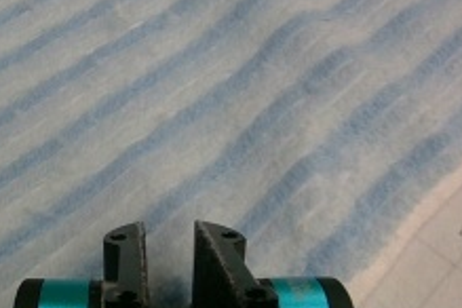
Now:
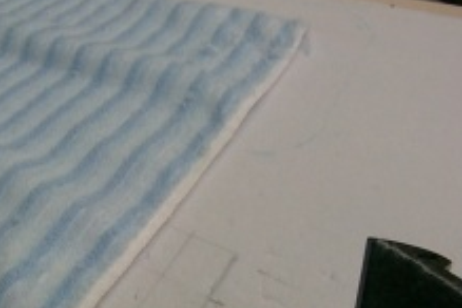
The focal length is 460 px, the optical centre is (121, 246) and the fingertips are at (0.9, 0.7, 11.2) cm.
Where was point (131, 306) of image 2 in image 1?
[458, 245]
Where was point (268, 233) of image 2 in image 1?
out of view
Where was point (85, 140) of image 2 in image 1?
[385, 1]
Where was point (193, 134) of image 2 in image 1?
out of view
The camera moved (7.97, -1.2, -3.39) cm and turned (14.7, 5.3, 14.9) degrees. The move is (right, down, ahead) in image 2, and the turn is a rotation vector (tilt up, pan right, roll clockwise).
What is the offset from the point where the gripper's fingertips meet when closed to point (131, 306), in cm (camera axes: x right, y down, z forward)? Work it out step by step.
Match in image 1: (458, 245)
Lens distortion: small
Without the rotation = (458, 245) rotated by (-14.7, -5.3, -14.9) degrees = (403, 282)
Shift in x = 403 - 131 = 272 px
Pixels from centre = 403 - 121 = 282 px
Depth = (focal length · move right - pixels from centre · move ahead) / shift = (460 · 7.97 - 282 · (-3.39)) / 272 = (3666.2 - (-955.98)) / 272 = 4622.18 / 272 = 17.0 cm
Right of the camera = (x - centre x) · depth / focal length = (131 - 121) · 17.0 / 460 = 0.4 cm
Down from the camera = (y - centre y) · depth / focal length = (306 - 246) · 17.0 / 460 = 2.2 cm
From the fingertips = (right, down, depth) - fingertips = (0.4, 2.2, 17.0) - (0.9, 0.7, 11.2) = (-0.5, 1.5, 5.8) cm
Would the fingertips close on that exact spot? no
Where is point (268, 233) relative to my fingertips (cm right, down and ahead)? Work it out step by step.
Match in image 1: out of view, so can't triangulate
Estimated depth ≈ 18.6 cm
Right of the camera = (x - centre x) · depth / focal length = (268 - 121) · 18.6 / 460 = 5.9 cm
Down from the camera = (y - centre y) · depth / focal length = (233 - 246) · 18.6 / 460 = -0.5 cm
From the fingertips = (right, down, depth) - fingertips = (5.9, -0.5, 18.6) - (0.9, 0.7, 11.2) = (5.0, -1.2, 7.4) cm
Would the fingertips close on that exact spot? no
